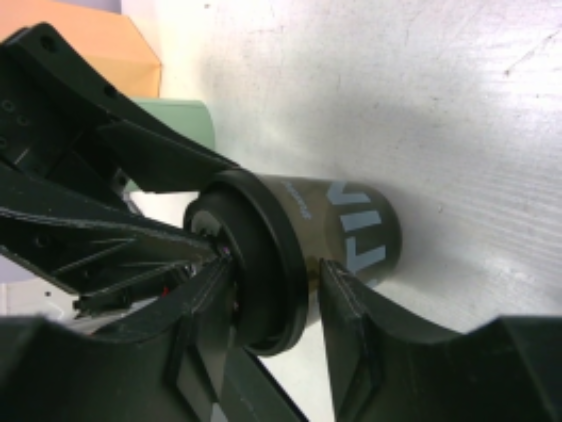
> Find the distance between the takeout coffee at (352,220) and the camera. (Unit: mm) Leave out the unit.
165
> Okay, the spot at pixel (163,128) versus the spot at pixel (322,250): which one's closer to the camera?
spot at pixel (322,250)
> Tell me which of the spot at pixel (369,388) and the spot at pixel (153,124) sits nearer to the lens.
spot at pixel (369,388)
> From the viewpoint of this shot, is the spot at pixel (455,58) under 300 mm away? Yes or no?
yes
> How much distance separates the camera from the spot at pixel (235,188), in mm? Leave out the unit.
147
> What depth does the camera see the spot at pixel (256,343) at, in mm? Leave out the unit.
162
